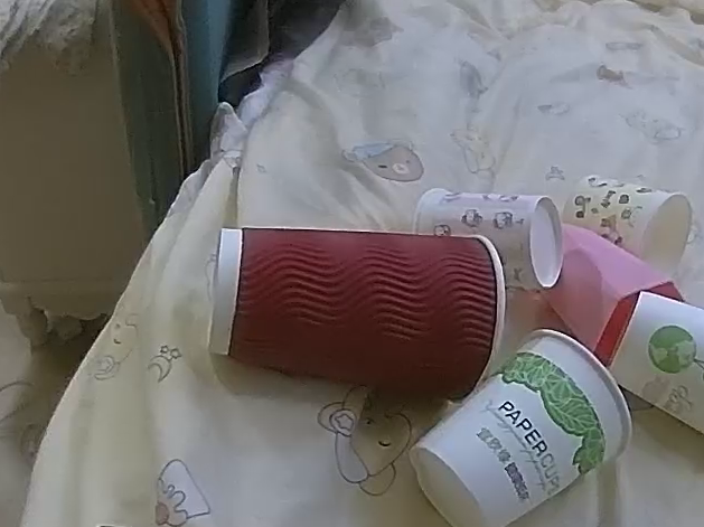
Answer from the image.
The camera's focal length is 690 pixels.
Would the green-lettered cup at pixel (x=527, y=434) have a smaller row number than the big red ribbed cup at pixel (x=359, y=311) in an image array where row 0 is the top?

no

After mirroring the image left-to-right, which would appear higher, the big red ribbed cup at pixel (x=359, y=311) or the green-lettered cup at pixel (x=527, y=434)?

the big red ribbed cup

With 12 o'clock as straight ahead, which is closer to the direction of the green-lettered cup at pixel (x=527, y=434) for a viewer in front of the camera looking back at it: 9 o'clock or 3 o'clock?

9 o'clock

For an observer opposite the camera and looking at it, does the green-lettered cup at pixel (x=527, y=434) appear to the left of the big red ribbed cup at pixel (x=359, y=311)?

yes

